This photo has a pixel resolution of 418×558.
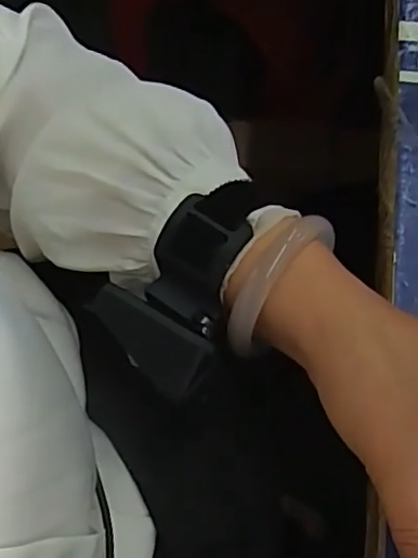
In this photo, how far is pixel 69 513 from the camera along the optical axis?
0.762 ft

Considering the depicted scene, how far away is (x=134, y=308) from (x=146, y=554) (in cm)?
12.3

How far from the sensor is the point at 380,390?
0.695 ft

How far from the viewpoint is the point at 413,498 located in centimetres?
20.1

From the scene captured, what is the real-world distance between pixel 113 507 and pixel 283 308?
135mm

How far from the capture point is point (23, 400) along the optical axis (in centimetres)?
21.9

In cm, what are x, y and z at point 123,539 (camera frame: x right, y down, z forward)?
(-4.0, 12.6, 28.8)

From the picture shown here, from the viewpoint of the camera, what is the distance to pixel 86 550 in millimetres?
233

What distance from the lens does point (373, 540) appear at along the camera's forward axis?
0.869ft

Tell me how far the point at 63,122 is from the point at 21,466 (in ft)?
0.490

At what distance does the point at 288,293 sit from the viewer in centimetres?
23.5

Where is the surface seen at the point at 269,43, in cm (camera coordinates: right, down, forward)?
(7.2, -26.3, 70.3)

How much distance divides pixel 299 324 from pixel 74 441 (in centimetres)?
10.1

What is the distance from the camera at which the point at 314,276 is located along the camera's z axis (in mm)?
235

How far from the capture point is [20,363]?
22.0 centimetres

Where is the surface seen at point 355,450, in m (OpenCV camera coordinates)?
(0.056, 0.065, 0.218)

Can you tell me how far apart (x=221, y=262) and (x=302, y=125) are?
0.537 metres

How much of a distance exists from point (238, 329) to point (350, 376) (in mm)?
59
